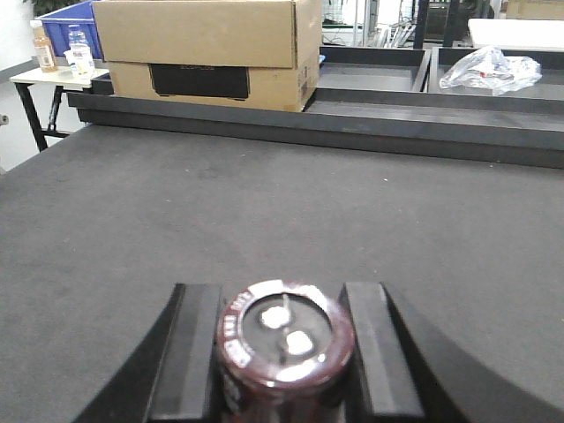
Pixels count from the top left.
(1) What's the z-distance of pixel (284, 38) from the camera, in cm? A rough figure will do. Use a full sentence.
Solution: The estimated depth of pixel (284, 38) from the camera is 89 cm.
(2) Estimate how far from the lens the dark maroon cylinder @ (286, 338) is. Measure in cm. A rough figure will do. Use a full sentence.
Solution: The z-distance from the camera to the dark maroon cylinder @ (286, 338) is 9 cm.
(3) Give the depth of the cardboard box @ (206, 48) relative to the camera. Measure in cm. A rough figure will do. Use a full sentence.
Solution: Relative to the camera, the cardboard box @ (206, 48) sits at a depth of 95 cm.
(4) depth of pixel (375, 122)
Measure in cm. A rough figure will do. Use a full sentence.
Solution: The depth of pixel (375, 122) is 89 cm.
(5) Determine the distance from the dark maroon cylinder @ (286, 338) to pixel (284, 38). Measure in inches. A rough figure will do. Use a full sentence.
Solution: Taking depth into account, the dark maroon cylinder @ (286, 338) and pixel (284, 38) are 35 in apart.
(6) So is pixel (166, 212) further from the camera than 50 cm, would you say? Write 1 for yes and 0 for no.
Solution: 1
